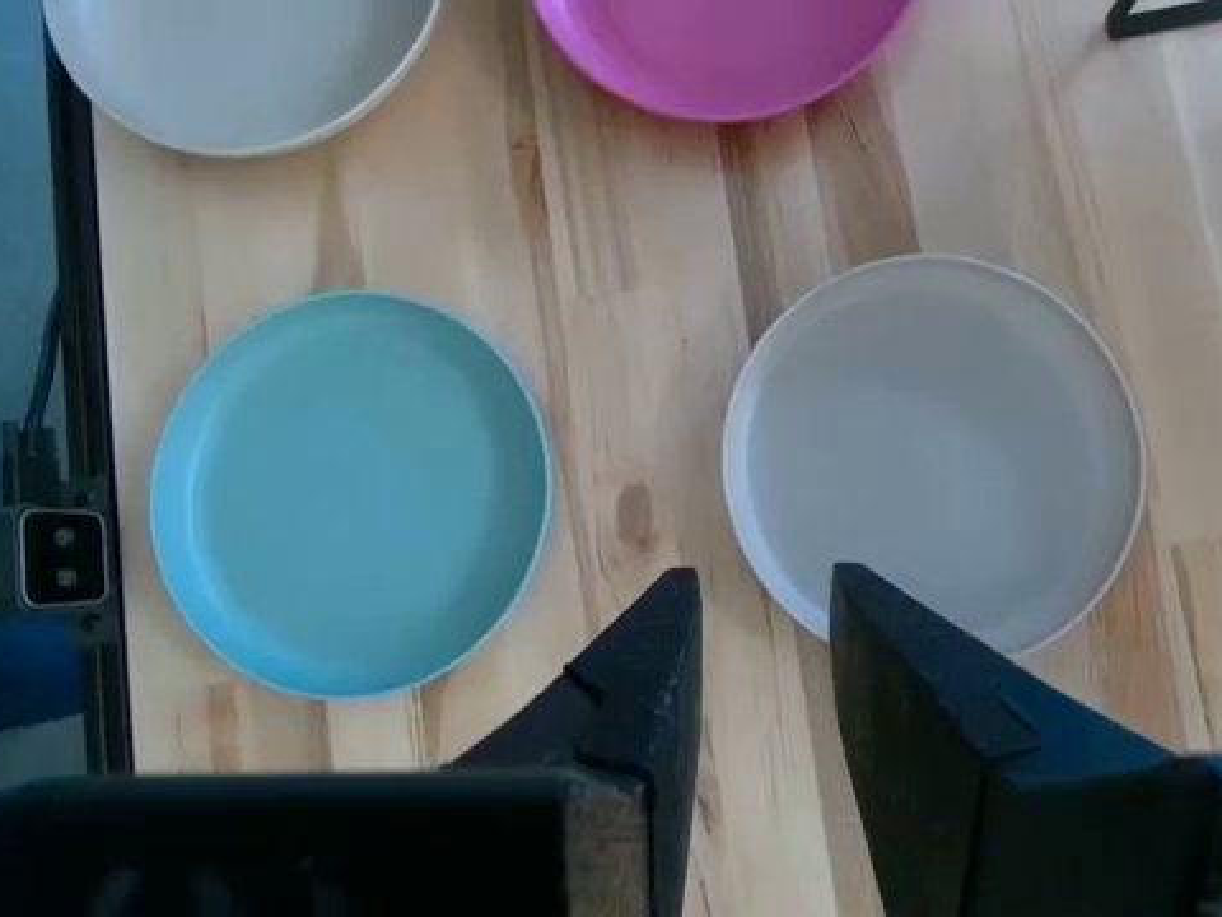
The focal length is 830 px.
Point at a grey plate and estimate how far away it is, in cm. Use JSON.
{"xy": [935, 457], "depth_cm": 38.6}
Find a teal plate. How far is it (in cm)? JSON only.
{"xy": [350, 490], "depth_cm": 39.3}
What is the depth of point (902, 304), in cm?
38.8
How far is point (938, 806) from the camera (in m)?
0.070
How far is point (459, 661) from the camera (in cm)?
36.6
